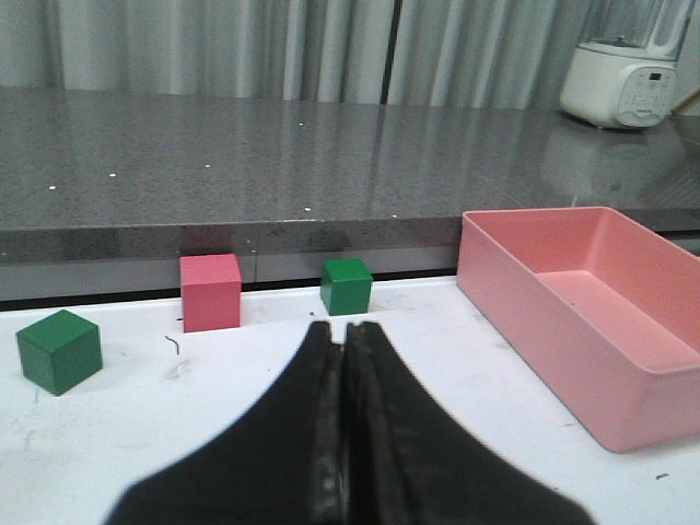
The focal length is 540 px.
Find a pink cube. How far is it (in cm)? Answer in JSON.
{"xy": [210, 278], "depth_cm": 56.0}
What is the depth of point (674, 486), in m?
0.454
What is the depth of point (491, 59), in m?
1.310
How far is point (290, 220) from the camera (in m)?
0.628
